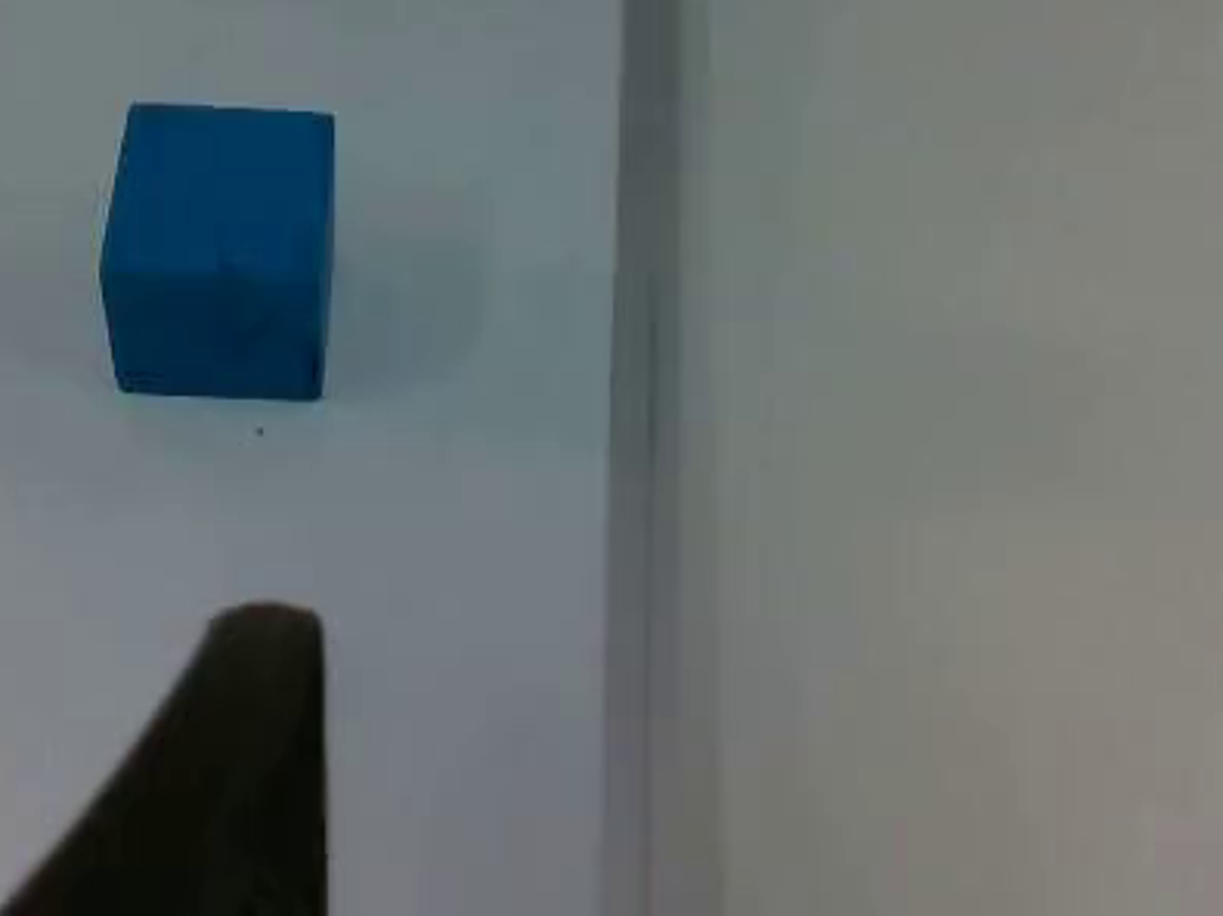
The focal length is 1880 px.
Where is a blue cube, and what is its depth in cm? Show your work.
Location: (218, 255)
Opposite edges: (209, 398), (224, 110)
Span in pixels = √((224 − 209)² + (398 − 110)²) = 288 px
Physical span ≈ 6.9 cm
Distance = focal length × physical span ÷ span in pixels = 1880 × 6.9 ÷ 288 = 45.0 cm
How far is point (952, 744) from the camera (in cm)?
40.3
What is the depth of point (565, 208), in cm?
49.5
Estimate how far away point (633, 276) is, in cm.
48.2
